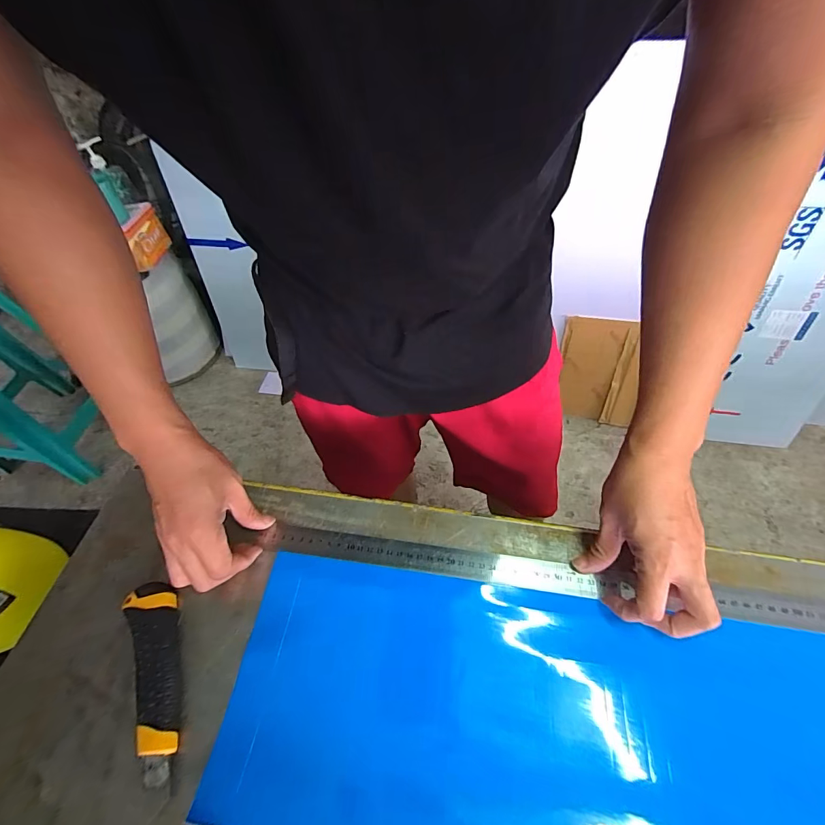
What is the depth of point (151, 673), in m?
0.328
